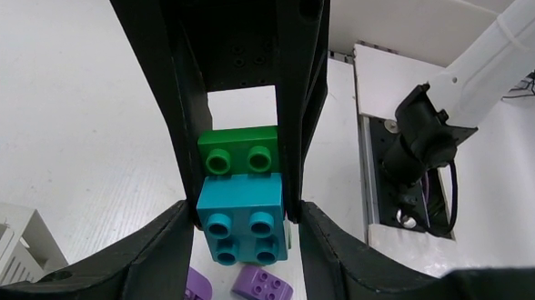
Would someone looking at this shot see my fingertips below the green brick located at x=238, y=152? Yes.
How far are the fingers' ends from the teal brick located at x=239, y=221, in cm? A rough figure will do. 2 cm.
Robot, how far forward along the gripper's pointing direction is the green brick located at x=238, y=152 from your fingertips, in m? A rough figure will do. 0.01 m.
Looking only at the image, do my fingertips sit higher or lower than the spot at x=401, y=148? Lower.
